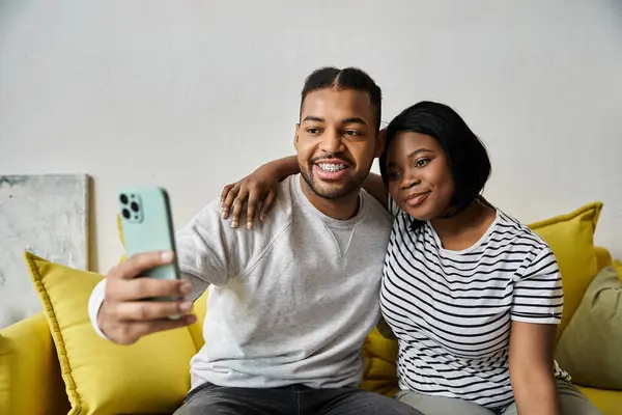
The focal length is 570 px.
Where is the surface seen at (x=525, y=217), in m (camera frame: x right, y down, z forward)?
(0.74, 0.03, 2.00)

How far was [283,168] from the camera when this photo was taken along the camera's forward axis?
4.51ft

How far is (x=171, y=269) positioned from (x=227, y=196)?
41 cm

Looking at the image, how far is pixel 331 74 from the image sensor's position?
127 centimetres

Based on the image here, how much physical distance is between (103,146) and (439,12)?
48.1 inches

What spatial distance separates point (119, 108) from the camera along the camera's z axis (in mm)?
1931

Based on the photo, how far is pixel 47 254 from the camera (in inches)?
75.8

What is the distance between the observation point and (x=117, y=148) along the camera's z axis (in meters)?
1.94

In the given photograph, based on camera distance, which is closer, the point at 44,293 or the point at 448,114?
the point at 448,114

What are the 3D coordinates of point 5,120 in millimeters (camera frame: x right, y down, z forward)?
(-1015, -288, 1908)

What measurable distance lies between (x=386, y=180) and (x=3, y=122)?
53.0 inches

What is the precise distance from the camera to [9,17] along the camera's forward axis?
1898 millimetres

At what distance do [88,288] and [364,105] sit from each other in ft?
2.90

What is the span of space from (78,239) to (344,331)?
1.08 metres

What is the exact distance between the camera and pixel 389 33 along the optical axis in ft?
6.37

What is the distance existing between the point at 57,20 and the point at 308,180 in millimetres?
1203

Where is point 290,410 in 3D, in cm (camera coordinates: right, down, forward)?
(-4, 43, 123)

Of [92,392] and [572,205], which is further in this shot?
[572,205]

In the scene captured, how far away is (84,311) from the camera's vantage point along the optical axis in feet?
4.89

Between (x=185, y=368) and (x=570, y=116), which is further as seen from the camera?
(x=570, y=116)

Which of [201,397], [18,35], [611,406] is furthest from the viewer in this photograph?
[18,35]

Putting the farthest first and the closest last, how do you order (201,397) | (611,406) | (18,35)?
1. (18,35)
2. (611,406)
3. (201,397)

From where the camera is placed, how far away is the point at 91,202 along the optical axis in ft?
6.44
